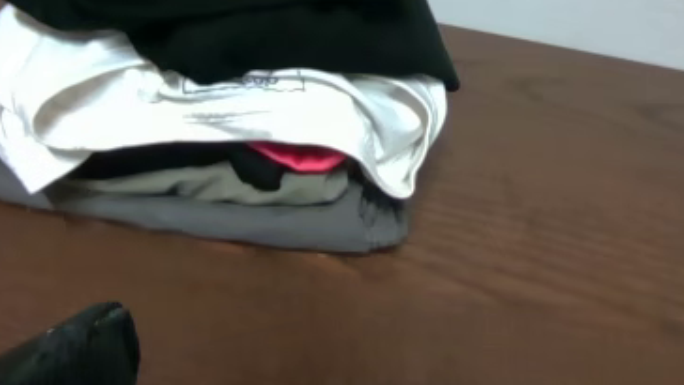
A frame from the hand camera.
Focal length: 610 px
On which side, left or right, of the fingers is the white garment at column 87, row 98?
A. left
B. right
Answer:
A.
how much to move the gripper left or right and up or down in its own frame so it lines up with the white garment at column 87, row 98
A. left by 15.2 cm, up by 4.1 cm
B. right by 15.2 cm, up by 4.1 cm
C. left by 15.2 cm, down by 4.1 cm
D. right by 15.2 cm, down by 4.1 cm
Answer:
C.
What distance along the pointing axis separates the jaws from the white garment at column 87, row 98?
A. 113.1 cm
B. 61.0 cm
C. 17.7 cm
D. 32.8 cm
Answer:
C.
